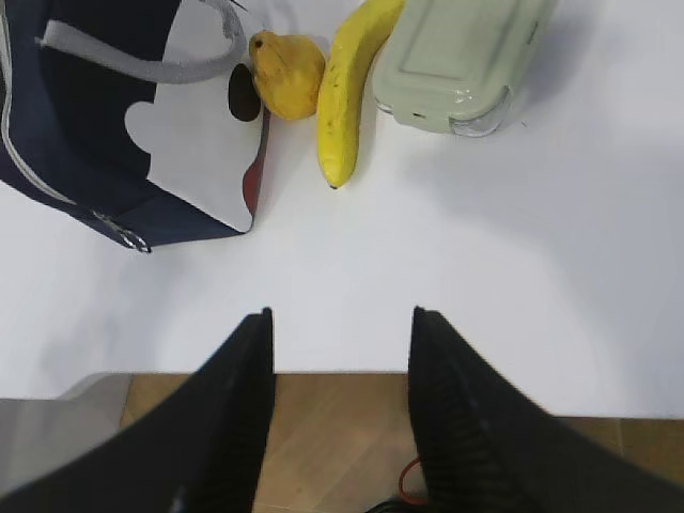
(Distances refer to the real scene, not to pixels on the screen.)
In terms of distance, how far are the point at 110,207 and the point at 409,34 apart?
251 mm

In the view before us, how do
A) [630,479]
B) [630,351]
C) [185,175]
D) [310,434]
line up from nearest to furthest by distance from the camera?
1. [630,479]
2. [630,351]
3. [185,175]
4. [310,434]

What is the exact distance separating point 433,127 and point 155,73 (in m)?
0.190

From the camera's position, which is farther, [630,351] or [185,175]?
[185,175]

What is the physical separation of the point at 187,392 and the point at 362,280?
1.042ft

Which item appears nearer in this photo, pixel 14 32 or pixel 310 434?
pixel 14 32

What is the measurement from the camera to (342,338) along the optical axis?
391mm

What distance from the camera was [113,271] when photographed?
52.5cm

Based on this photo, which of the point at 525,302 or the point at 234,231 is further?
the point at 234,231

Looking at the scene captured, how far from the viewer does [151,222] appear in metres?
0.431

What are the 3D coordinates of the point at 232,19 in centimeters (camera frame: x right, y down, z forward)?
(-8.3, -16.1, 39.2)

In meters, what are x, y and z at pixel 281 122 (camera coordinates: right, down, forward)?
(-0.059, -0.107, 0.490)

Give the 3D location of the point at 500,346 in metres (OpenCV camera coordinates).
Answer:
(0.101, 0.071, 0.339)

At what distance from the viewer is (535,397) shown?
321 mm

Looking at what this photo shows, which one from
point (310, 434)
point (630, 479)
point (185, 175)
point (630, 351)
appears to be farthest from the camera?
point (310, 434)

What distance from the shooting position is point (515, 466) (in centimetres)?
6.4

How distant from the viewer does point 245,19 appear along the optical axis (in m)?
0.503

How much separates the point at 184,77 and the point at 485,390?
331 mm

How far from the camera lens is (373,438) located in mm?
1213

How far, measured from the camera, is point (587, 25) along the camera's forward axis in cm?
38.4

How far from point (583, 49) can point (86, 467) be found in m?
0.408

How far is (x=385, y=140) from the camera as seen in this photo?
43.0 cm

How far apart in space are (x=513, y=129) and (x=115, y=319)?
0.393 m
